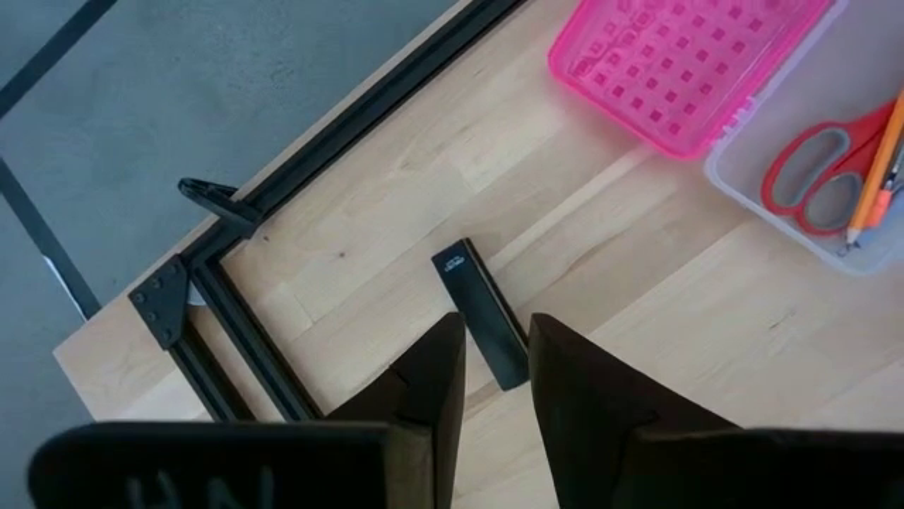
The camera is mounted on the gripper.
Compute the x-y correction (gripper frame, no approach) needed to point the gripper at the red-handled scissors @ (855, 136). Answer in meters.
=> Shift 0.280 m to the right and 0.027 m up.
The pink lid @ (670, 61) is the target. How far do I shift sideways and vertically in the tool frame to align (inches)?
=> To center the pink lid @ (670, 61) on the tool axis, the gripper moves 6.1 in to the right and 3.1 in up.
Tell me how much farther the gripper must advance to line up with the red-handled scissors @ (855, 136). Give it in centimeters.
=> Approx. 24.5 cm.
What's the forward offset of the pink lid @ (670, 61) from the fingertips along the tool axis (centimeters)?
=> 28.6 cm or so.
